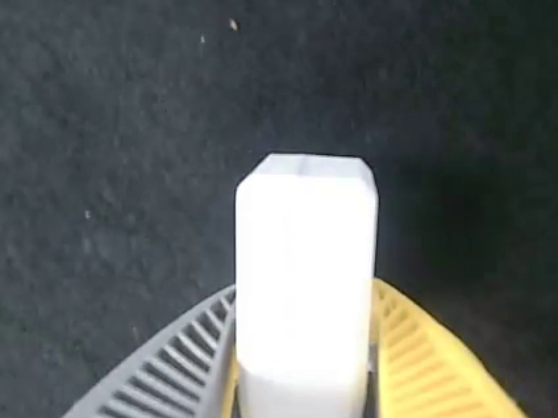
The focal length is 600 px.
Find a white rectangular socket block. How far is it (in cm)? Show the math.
Pixel: (304, 228)
Edges: (236, 316), (369, 316)
Span in pixels = 369 - 236 = 133 px
Real span ≈ 2.3 cm
Distance = focal length · real span / span in pixels = 600 · 2.3 / 133 = 10.4 cm
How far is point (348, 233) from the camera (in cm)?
10.0
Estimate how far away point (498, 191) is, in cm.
12.1
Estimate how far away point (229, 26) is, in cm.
12.2
